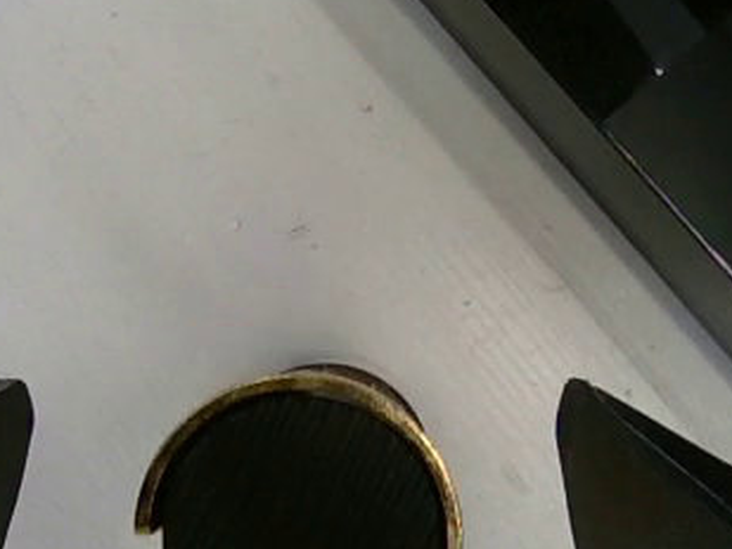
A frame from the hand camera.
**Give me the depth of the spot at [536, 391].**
29.1 cm

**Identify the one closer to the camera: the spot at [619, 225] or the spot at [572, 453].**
The spot at [572, 453]

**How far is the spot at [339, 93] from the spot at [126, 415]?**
12.3 cm

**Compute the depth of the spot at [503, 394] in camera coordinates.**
29.1 cm

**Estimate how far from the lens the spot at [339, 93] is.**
29.8 cm

